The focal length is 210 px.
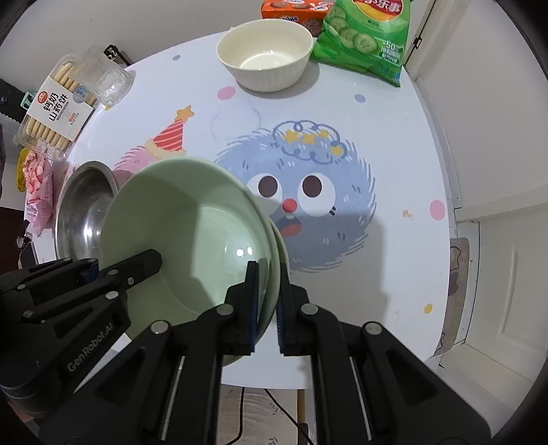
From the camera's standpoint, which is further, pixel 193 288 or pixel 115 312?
pixel 193 288

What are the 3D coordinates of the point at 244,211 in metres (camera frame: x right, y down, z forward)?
(-0.014, -0.002, 0.130)

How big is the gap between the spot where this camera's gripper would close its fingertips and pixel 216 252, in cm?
3.9

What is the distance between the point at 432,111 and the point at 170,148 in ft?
4.298

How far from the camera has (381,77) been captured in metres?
0.211

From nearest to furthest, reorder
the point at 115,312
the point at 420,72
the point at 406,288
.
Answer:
1. the point at 115,312
2. the point at 406,288
3. the point at 420,72

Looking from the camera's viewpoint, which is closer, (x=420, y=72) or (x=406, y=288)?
(x=406, y=288)

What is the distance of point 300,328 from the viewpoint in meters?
0.070

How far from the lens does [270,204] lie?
0.212 m

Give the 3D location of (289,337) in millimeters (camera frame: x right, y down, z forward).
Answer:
(8, 43, 65)

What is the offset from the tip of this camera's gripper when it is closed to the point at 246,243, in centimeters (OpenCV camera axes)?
(-1.4, -1.8, 1.0)

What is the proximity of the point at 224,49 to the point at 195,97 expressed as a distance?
0.079 metres

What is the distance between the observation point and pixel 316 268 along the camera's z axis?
0.198 m

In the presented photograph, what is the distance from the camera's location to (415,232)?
0.187 m

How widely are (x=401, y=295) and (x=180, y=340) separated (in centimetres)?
21.8

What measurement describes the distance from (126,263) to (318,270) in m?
0.166

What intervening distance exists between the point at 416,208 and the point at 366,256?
0.269 feet

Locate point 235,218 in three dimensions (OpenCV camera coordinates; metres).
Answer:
(-0.021, 0.002, 0.142)

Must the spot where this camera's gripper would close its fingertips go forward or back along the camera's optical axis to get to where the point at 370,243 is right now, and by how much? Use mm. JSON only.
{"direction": "forward", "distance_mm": 64}

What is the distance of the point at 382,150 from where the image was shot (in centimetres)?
20.2

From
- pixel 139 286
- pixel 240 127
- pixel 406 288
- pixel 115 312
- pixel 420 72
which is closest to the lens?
pixel 115 312

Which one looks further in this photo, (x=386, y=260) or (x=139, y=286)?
(x=386, y=260)

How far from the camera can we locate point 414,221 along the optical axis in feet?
0.618

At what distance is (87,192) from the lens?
0.736ft

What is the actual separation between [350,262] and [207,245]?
0.450ft

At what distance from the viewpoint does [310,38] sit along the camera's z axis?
17.0 centimetres

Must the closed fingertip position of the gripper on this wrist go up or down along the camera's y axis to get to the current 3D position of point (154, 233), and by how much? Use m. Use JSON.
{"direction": "up", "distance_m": 0.023}
